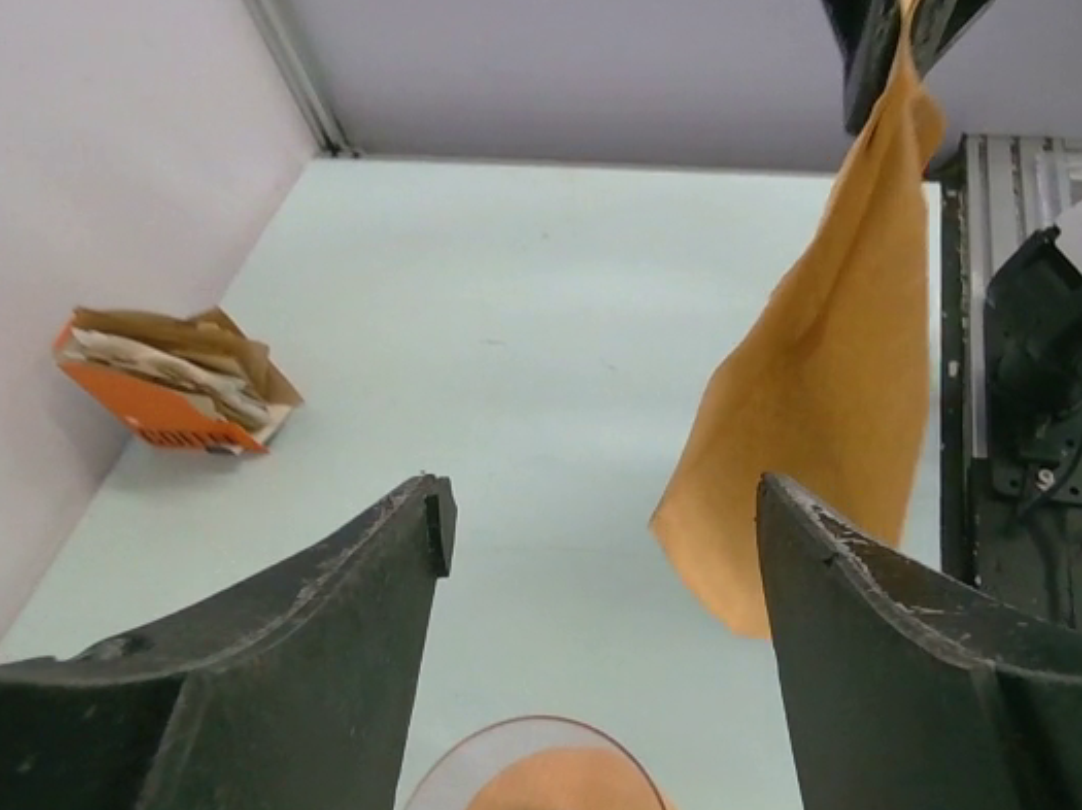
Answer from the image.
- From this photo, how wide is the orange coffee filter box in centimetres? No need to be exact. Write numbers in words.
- Sixteen centimetres
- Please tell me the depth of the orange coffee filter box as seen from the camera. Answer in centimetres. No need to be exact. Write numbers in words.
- Sixty-two centimetres
